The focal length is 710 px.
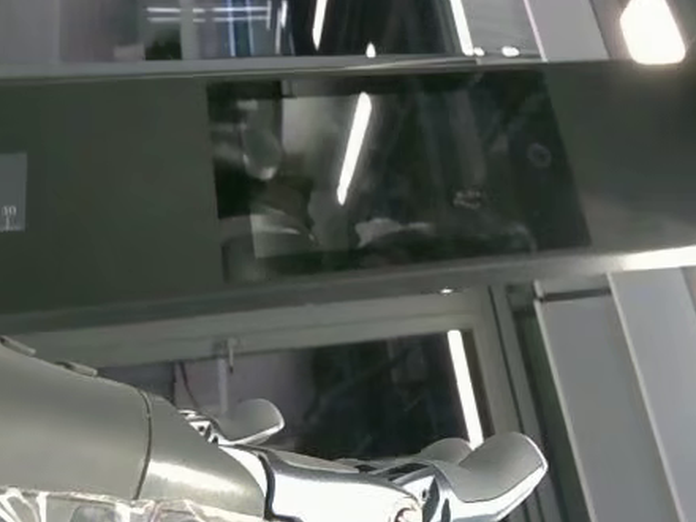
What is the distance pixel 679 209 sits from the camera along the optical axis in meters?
0.467

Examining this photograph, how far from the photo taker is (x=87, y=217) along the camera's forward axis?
0.417 m

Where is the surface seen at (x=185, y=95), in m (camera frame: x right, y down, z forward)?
(-0.105, -0.107, 0.456)

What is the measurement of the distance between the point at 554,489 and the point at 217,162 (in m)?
2.869

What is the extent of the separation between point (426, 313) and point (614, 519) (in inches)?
46.15

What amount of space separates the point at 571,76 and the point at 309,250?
233 mm

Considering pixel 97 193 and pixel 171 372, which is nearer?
pixel 97 193

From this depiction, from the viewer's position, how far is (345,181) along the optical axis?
450 mm

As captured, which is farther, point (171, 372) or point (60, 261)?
point (171, 372)

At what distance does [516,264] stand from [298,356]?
2.881 meters

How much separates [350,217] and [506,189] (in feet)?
0.352

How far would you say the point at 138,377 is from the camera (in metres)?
3.176

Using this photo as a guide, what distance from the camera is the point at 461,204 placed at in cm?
45.3

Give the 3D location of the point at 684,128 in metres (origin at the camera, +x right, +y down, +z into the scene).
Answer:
(0.239, -0.094, 0.492)

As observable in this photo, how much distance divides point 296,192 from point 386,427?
112.66 inches

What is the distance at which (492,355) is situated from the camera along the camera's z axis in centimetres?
322.4

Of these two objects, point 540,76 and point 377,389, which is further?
point 377,389

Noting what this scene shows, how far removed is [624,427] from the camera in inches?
113.00

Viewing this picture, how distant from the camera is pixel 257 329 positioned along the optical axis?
3.235m

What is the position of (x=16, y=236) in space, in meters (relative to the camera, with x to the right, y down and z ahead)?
(-0.192, -0.014, 0.408)

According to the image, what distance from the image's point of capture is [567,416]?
2885 mm
